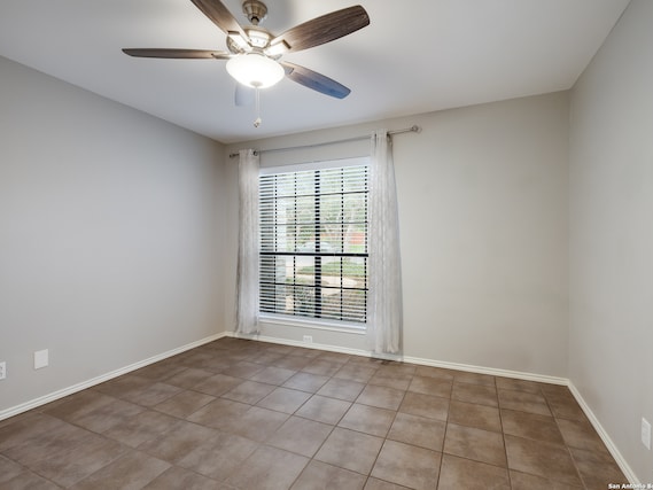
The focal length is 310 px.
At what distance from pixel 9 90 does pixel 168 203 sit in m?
1.45

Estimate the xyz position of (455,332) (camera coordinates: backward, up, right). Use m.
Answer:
(-3.01, -0.87, 1.29)

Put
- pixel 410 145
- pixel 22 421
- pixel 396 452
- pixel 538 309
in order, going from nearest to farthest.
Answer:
1. pixel 396 452
2. pixel 22 421
3. pixel 538 309
4. pixel 410 145

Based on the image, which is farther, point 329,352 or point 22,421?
point 329,352

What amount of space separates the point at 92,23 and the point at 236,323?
10.5 ft

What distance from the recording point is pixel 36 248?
2.48 m

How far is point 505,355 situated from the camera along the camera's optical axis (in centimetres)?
281

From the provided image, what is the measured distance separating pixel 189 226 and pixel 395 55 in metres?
2.88

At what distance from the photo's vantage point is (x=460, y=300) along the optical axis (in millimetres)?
2976

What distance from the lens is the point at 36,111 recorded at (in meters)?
2.48

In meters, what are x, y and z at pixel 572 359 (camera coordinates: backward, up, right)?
(-2.51, -0.97, 2.08)

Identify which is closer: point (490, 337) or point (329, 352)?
point (490, 337)

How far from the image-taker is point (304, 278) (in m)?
3.89

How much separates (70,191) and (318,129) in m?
2.45

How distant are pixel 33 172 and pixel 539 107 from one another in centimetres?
421

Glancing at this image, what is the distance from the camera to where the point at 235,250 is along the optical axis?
13.8 ft

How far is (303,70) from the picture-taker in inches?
71.8

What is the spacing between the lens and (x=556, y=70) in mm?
2274

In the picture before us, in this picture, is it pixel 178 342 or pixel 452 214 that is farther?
pixel 178 342

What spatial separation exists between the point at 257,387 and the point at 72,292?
1758 millimetres

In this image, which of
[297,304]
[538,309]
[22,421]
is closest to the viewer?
[22,421]

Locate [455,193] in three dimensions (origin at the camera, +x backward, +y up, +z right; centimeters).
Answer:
(-299, 51, 128)

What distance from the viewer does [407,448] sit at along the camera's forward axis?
6.16 ft
